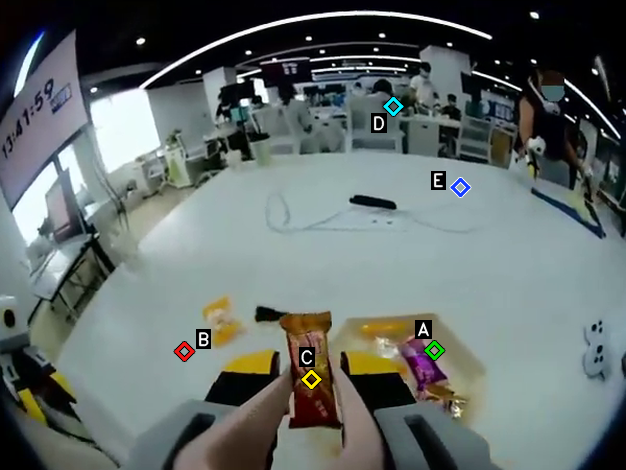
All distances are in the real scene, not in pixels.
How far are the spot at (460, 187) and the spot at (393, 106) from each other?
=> 141.7 centimetres
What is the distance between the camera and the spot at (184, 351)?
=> 25.5 centimetres
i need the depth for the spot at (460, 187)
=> 58.8 centimetres
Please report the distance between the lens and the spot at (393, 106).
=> 159.6 centimetres
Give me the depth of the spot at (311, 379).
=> 8.2 centimetres
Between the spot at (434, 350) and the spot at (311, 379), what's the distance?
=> 20.3 centimetres
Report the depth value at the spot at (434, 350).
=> 20.6 centimetres
